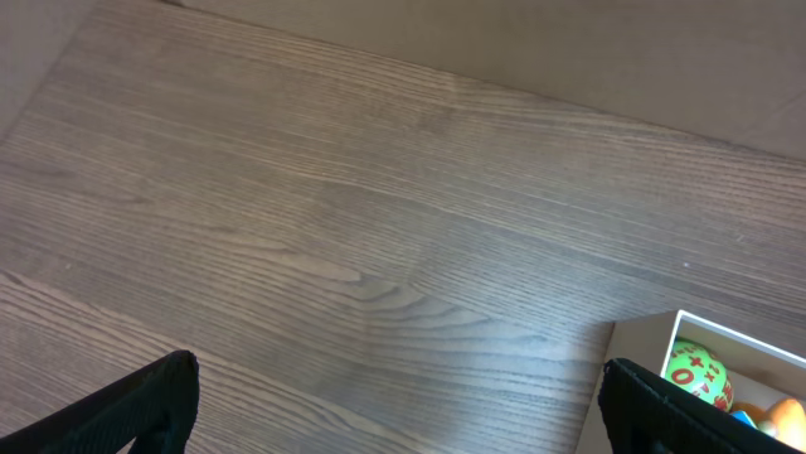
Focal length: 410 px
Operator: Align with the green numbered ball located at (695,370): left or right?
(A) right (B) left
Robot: (A) right
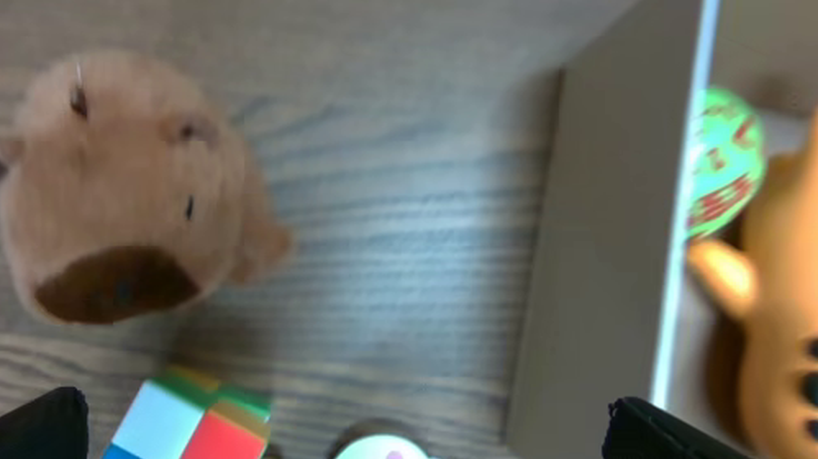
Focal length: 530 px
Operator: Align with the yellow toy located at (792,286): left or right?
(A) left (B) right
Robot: (B) right
